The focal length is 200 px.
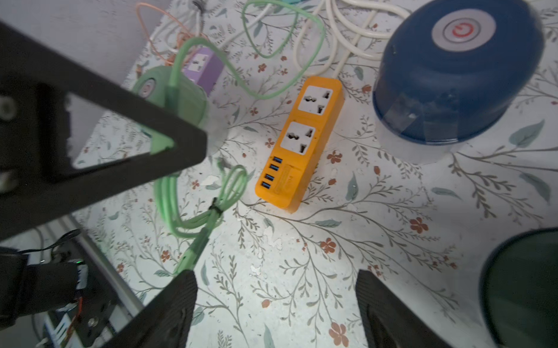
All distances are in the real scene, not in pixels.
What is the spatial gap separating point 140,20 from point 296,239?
0.681 metres

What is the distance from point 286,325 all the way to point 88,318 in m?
0.308

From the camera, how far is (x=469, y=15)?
0.397 feet

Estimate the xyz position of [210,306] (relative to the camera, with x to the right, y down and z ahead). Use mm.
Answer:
(-85, 152, 248)

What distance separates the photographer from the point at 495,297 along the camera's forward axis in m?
0.123

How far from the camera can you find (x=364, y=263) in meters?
0.203

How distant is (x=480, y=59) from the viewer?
0.113 meters

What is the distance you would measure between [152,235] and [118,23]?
54.2 centimetres

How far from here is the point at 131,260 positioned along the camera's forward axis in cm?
31.4

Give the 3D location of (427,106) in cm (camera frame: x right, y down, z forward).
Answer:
(9.6, -4.1, 12.9)

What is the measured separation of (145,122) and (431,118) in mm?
167

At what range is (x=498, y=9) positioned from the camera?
0.387ft

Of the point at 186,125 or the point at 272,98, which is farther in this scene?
the point at 272,98

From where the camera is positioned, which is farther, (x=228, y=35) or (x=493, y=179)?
(x=228, y=35)

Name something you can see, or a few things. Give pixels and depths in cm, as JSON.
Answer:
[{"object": "purple power strip", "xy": [203, 65], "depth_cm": 34.4}, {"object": "floral cloth", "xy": [302, 257], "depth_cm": 22.5}, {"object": "mint green grinder", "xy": [191, 103], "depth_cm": 24.5}]

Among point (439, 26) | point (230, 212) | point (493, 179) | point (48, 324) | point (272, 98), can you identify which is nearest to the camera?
point (439, 26)

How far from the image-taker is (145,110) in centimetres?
8.1

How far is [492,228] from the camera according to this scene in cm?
17.7
